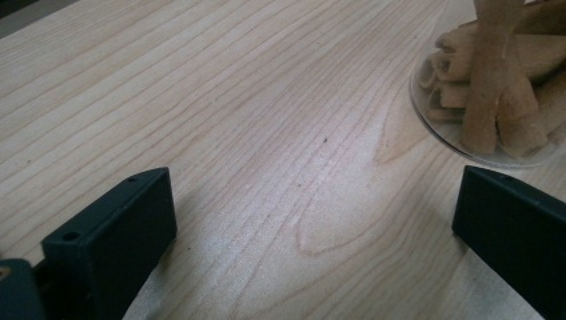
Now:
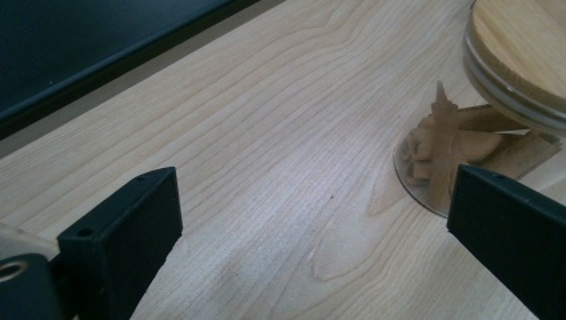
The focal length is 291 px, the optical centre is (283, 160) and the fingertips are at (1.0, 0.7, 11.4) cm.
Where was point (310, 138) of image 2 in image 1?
[295, 66]
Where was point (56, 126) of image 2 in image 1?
out of view
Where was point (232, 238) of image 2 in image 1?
[185, 198]
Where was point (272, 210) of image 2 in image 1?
[242, 159]
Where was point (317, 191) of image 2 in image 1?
[304, 133]
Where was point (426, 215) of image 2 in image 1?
[458, 161]
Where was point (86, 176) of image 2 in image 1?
out of view
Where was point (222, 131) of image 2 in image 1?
[177, 61]
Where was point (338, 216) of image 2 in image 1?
[334, 166]
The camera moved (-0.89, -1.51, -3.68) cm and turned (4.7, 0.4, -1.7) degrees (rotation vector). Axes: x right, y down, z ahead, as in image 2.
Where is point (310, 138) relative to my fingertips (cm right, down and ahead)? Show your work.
Match in image 1: (295, 66)
Lens distortion: small
Corrected for the turn = (295, 66) rotated by (-4.7, -0.4, 1.7) degrees = (295, 92)
Parallax in y = 92 − 138 = -46 px
Pixels from centre = 92 − 160 = -68 px
Depth = (focal length × move down − pixels from centre × move ahead) / parallax = (291 × (-1.51) − (-68) × (-3.68)) / (-46) = (-439.41 − 250.24) / (-46) = -689.65 / (-46) = 15.0 cm
Right of the camera = (x − centre x) × depth / focal length = (310 − 283) × 15.0 / 291 = 1.4 cm
Down from the camera = (y − centre y) × depth / focal length = (138 − 160) × 15.0 / 291 = -1.1 cm
Offset = (right, down, depth) − fingertips = (1.4, -1.1, 15.0) − (1.0, 0.7, 11.4) = (0.4, -1.8, 3.6) cm
Between the fingers? no
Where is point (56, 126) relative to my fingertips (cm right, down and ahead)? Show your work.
Match in image 1: out of view, so can't triangulate
Estimated depth ≈ 14.9 cm
Right of the camera = (x − centre x) × depth / focal length = (56 − 283) × 14.9 / 291 = -11.6 cm
Down from the camera = (y − centre y) × depth / focal length = (126 − 160) × 14.9 / 291 = -1.7 cm
Offset = (right, down, depth) − fingertips = (-11.6, -1.7, 14.9) − (1.0, 0.7, 11.4) = (-12.6, -2.4, 3.5) cm
Between the fingers? no
